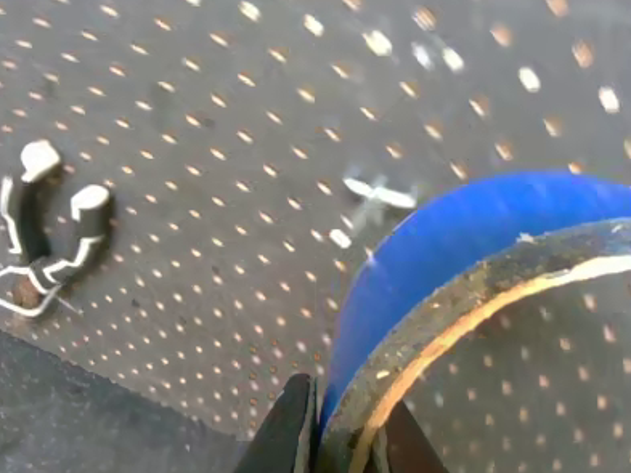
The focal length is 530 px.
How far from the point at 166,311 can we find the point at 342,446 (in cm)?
26.4

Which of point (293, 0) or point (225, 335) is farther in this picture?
point (225, 335)

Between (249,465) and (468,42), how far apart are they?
0.498 feet

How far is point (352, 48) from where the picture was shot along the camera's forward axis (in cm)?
18.9

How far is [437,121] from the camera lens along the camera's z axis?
0.191 m

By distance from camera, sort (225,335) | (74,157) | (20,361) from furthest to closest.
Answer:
1. (20,361)
2. (225,335)
3. (74,157)

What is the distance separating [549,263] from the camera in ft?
0.218

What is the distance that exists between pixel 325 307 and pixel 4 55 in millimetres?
200

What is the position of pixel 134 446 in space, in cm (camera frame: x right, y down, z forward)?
(-12.3, 14.4, 36.8)

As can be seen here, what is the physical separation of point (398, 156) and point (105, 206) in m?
0.165

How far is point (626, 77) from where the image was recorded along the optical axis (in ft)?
0.519

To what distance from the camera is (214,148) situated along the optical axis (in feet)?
0.791

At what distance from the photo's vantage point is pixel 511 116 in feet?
0.586

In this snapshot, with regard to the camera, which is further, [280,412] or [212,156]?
[212,156]

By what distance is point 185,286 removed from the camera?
304 mm

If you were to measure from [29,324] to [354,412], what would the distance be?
1.290 feet

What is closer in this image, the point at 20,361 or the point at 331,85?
the point at 331,85

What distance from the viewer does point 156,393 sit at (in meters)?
0.386

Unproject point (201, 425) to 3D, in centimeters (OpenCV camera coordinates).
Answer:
(-8.0, 13.4, 38.0)

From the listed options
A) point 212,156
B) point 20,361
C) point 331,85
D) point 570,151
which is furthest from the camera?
point 20,361

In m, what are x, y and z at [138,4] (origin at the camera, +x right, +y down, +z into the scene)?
(-0.071, -0.095, 0.213)

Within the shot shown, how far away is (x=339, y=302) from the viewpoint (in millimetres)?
262

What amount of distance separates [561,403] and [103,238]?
0.250 meters
